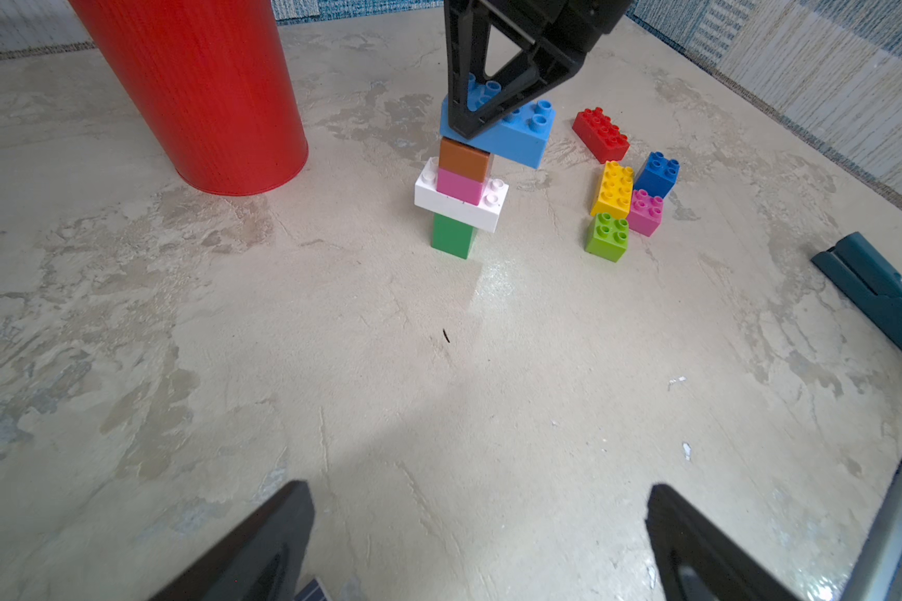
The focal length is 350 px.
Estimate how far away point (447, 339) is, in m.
0.255
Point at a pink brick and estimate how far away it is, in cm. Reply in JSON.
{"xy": [646, 206], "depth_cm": 34.7}
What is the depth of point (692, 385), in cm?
27.3
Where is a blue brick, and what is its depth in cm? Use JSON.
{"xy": [657, 176], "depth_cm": 35.2}
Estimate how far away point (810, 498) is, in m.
0.244
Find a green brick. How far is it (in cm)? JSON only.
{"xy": [608, 230], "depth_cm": 31.5}
